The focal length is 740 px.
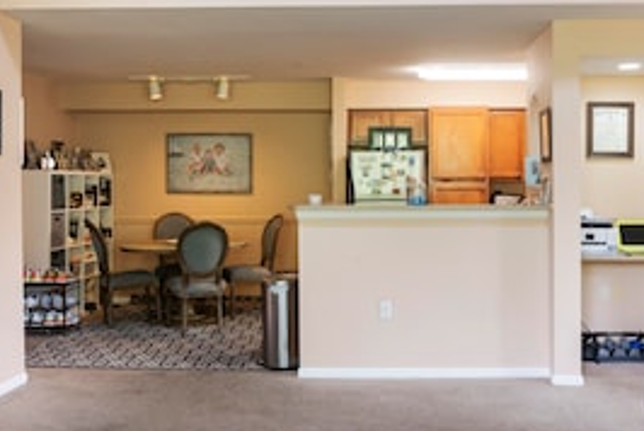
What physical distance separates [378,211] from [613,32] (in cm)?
186

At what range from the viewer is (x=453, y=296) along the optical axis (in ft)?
15.7

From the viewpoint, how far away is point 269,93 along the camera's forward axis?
823 centimetres

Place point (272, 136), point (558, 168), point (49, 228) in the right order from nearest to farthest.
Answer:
point (558, 168), point (49, 228), point (272, 136)

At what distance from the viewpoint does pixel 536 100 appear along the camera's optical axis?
512cm

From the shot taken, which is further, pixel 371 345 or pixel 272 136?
pixel 272 136

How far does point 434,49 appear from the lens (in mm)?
5535

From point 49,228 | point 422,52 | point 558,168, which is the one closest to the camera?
point 558,168

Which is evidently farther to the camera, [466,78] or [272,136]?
[272,136]

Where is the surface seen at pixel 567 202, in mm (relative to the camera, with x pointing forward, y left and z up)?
(4505, -1550, 83)

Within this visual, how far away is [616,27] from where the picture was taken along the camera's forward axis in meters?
4.46

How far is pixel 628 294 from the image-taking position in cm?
529

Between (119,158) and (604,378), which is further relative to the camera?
(119,158)

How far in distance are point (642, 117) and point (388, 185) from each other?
2.51 meters

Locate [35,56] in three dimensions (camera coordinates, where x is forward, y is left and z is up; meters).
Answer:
(6.02, 2.24, 1.26)

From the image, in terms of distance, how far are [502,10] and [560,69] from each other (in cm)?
56

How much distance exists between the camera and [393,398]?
14.2ft

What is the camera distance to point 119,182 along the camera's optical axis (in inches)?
341

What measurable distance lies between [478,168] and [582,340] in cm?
271

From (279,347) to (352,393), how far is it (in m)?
0.77

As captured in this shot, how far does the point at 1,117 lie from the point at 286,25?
1.78m

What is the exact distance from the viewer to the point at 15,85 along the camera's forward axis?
4654mm

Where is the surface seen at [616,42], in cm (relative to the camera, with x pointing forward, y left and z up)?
(445, -185, 108)
